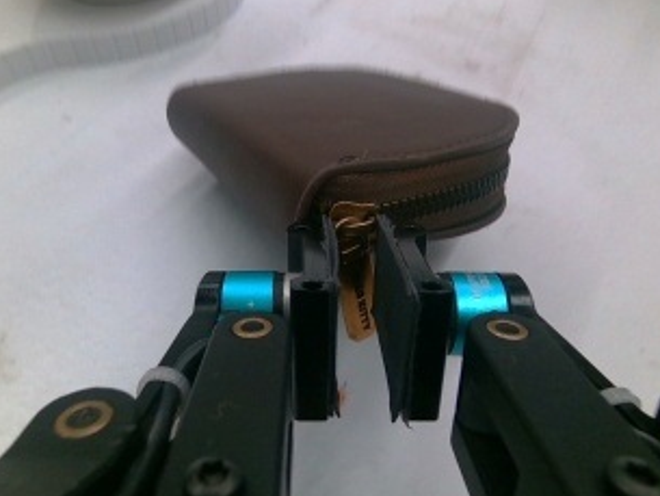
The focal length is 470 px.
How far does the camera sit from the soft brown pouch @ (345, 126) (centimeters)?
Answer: roughly 15 centimeters
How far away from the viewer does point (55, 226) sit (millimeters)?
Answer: roughly 173 millimeters
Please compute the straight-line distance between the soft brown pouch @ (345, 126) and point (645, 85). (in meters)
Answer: roughly 0.19 meters
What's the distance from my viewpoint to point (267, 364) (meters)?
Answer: roughly 0.06 meters
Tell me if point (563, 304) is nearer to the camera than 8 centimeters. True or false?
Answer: false
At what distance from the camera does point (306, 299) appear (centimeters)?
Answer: roughly 8 centimeters
